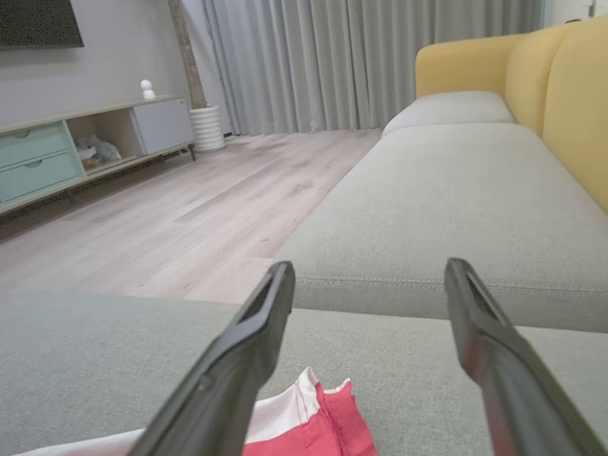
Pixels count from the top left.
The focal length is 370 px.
### In terms of depth, which comes first from the camera: the spot at pixel (236,28) or the spot at pixel (97,239)?
A: the spot at pixel (236,28)
B: the spot at pixel (97,239)
B

### Range to the spot at pixel (346,152)?
A: 1.6 m
B: 2.8 m
C: 1.0 m
D: 0.6 m
B

### Let me know the depth of the spot at pixel (490,161).
A: 0.8 m
B: 1.6 m
C: 3.0 m
A

